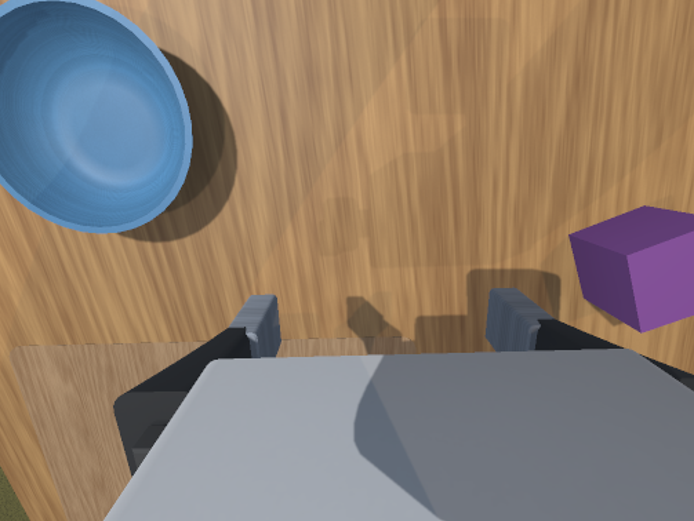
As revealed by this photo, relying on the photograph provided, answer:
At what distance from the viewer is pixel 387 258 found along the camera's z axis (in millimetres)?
189

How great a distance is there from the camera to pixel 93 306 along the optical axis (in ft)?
0.645

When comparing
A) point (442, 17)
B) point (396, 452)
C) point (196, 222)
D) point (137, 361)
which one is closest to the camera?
point (396, 452)

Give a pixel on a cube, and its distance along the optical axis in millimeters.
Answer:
(642, 266), 148 millimeters

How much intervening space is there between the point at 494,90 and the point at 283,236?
0.126 metres

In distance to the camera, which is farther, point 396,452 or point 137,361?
point 137,361

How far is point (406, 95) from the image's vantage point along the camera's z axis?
165mm

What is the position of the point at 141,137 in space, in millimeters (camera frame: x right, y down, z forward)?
(-99, -59, 166)

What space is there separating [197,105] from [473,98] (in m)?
0.132

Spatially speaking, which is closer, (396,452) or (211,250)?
(396,452)

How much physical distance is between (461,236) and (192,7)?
6.57 inches

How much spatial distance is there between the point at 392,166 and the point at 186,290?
131mm

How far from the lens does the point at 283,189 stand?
17.8 centimetres

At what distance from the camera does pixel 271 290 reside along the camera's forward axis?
0.194 m

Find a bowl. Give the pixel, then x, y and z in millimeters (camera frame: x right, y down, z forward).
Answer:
(86,115), at (-123, -69, 163)

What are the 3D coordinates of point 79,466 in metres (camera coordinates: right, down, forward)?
(-0.178, 0.137, 0.231)

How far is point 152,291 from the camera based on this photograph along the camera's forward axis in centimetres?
19.4

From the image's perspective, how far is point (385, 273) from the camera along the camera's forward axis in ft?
0.628

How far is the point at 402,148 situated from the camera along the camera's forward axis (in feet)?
0.564
